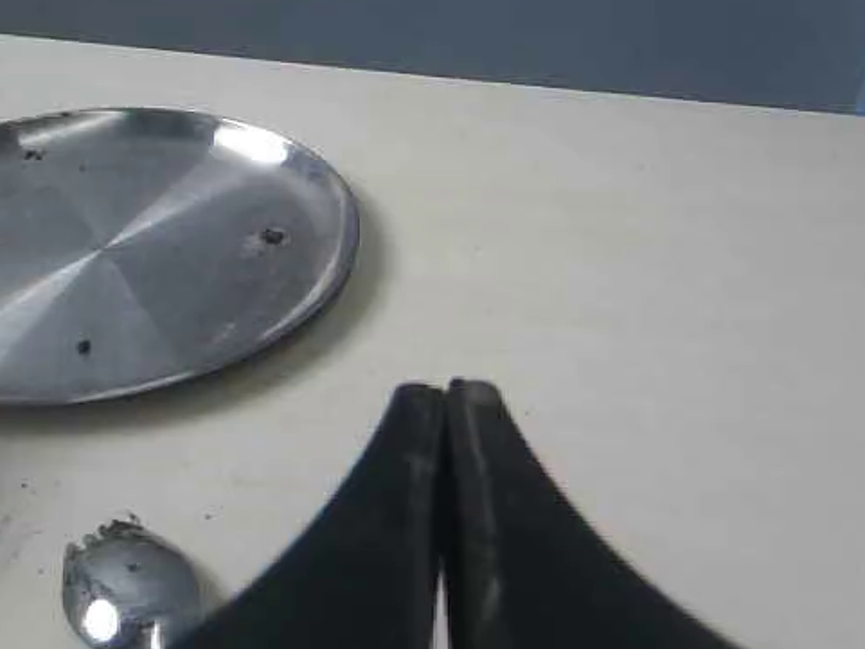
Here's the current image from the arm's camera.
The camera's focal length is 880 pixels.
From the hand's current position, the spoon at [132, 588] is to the left.
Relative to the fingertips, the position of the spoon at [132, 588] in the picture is lower.
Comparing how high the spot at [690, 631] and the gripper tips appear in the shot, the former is lower.
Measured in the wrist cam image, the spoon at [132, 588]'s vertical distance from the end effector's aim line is 14.0cm down.
